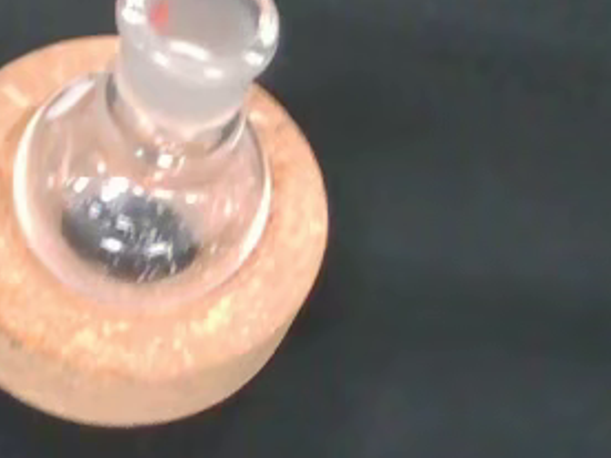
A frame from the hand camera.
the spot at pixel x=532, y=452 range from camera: 0.30 m
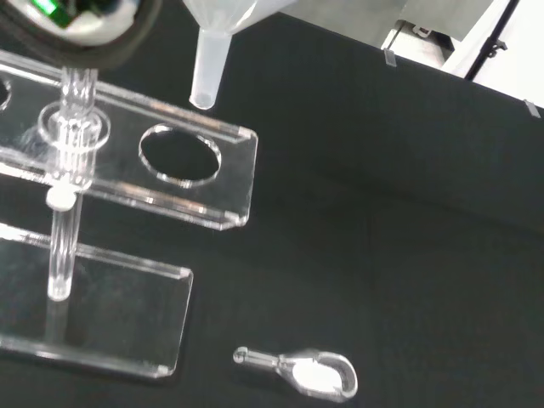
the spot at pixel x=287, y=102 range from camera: 0.68 m
